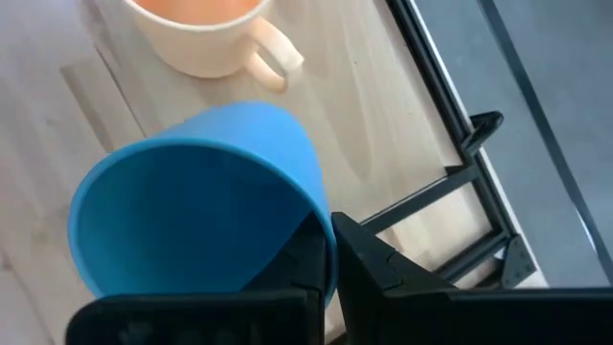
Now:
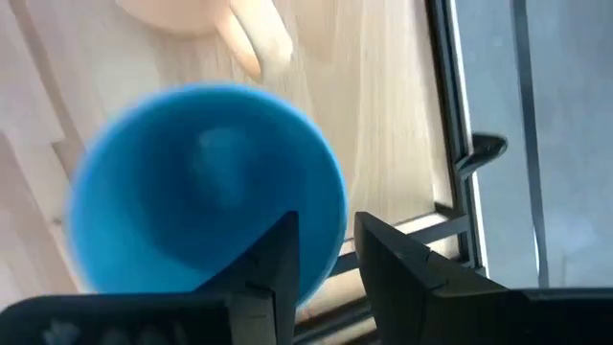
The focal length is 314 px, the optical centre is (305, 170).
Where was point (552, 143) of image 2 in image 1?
[562, 117]
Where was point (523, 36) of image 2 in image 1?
[500, 28]
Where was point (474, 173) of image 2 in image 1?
[481, 148]
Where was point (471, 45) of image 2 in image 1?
[453, 48]
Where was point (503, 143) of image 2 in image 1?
[499, 116]
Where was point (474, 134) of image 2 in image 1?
[471, 116]
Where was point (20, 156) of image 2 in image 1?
hidden
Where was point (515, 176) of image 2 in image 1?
[536, 158]
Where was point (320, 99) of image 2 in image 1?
[328, 104]
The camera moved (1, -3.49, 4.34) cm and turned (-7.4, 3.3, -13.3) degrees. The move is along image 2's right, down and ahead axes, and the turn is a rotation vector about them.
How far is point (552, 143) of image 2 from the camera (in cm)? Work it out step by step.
Match in image 1: (562, 117)
Lens distortion: small
Without the rotation = (562, 117) rotated by (7.4, -3.3, 13.3) degrees = (547, 136)
Disparity in y = 136 - 143 = -7 px, too small to triangulate
Depth: about 155.1 cm
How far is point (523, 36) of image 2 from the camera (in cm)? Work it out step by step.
Match in image 1: (500, 28)
Lens distortion: small
Without the rotation = (500, 28) rotated by (7.4, -3.3, 13.3) degrees = (519, 32)
Disparity in x = 519 - 523 = -4 px, too small to triangulate
Depth: about 142.7 cm
